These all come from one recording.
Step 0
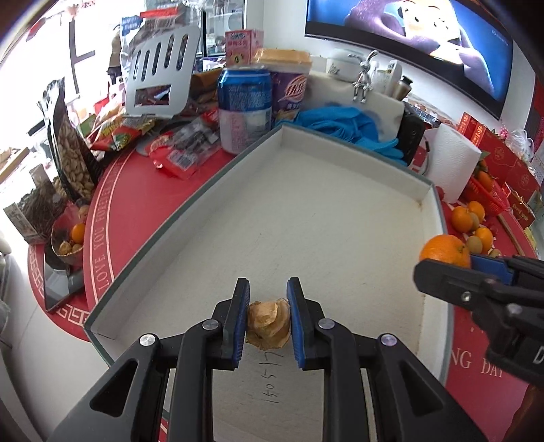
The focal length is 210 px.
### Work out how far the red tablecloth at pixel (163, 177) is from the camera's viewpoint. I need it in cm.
approx. 19.7 cm

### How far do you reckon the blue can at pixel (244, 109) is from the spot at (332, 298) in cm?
approx. 17.9 cm

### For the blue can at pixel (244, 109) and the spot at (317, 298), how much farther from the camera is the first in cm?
approx. 5.4 cm

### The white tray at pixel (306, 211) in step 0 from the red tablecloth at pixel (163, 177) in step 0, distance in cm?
approx. 15.0 cm

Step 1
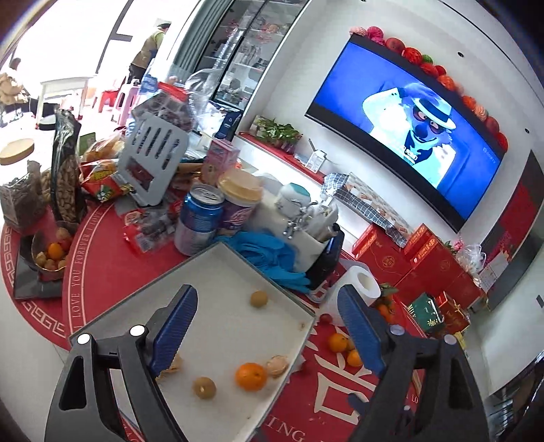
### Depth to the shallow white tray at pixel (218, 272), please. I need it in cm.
approx. 29.8 cm

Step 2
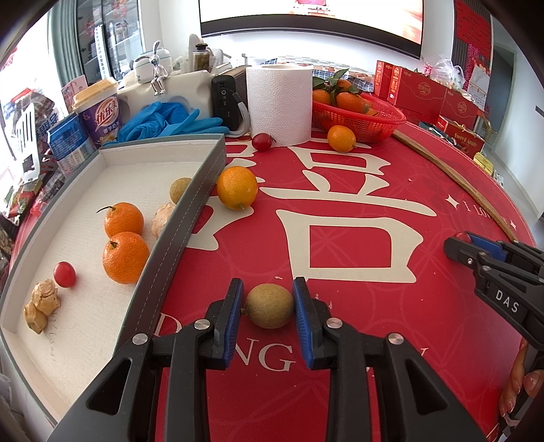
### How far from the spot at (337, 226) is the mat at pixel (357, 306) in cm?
approx. 6.0 cm

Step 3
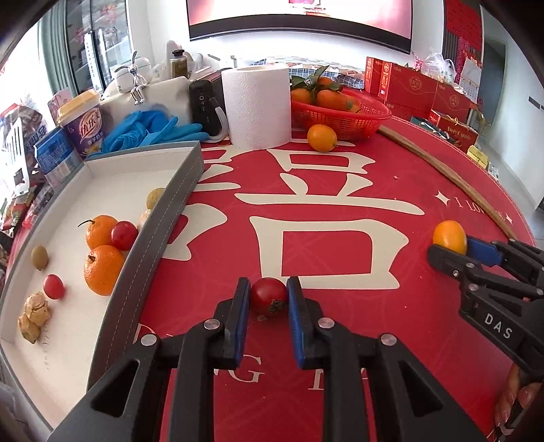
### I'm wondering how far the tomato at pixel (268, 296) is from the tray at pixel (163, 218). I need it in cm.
approx. 8.6 cm

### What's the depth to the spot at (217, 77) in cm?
approx. 20.8 cm

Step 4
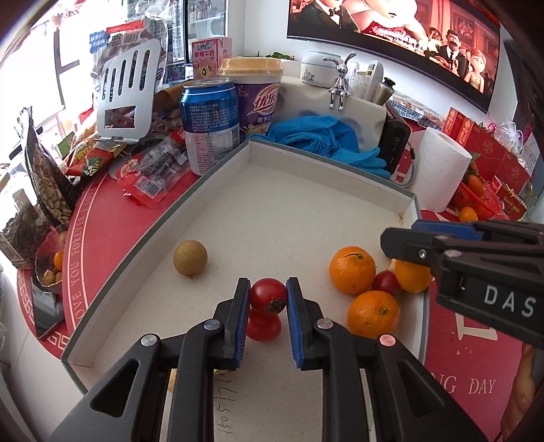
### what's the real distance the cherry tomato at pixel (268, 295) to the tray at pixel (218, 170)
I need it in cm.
approx. 12.1 cm

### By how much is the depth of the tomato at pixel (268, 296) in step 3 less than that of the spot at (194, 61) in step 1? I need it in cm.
137.4 cm

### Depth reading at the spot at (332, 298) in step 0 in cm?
approx. 12.1 cm

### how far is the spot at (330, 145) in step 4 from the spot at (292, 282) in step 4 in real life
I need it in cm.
approx. 17.1 cm

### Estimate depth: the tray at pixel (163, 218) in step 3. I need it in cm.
approx. 12.9 cm

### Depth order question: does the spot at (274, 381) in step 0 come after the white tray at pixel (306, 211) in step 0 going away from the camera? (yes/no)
no

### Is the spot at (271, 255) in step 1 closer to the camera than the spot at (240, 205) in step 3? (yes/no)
no

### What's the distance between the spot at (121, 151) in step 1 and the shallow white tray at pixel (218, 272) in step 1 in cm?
approx. 27.2 cm

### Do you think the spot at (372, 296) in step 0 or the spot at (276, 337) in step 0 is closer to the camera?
the spot at (276, 337) in step 0

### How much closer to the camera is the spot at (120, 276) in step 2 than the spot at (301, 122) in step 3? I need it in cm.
12.7 cm

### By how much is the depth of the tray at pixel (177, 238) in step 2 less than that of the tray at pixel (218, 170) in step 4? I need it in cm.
5.5 cm

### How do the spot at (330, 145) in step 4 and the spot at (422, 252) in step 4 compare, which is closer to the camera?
the spot at (422, 252) in step 4

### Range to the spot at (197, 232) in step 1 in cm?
approx. 26.9 cm

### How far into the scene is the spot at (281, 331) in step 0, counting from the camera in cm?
approx. 8.8 cm

